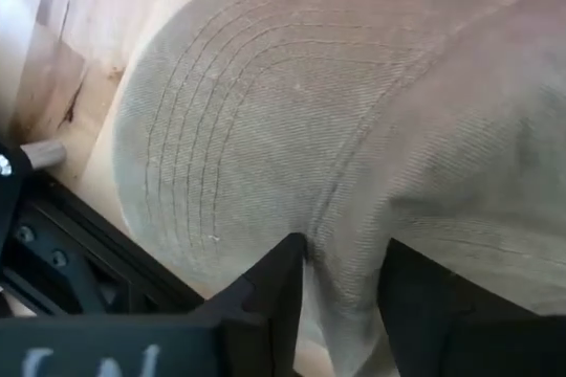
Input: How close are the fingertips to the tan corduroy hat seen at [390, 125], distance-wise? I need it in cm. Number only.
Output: 4.2
